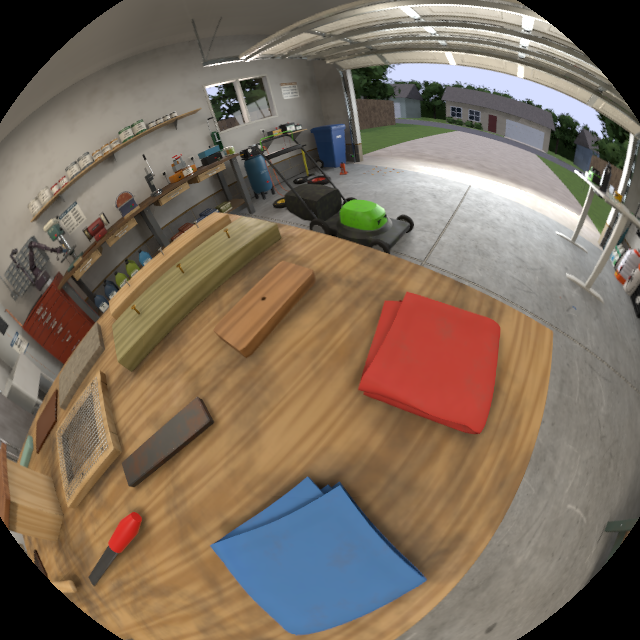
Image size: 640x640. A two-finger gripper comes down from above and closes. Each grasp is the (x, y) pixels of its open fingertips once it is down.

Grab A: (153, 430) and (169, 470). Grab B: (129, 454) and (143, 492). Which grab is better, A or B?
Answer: A

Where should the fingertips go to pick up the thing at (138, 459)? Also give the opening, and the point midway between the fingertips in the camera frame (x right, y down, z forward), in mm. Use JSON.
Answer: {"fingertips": [[157, 429], [172, 467]], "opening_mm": 62, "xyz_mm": [-202, 165, 211]}

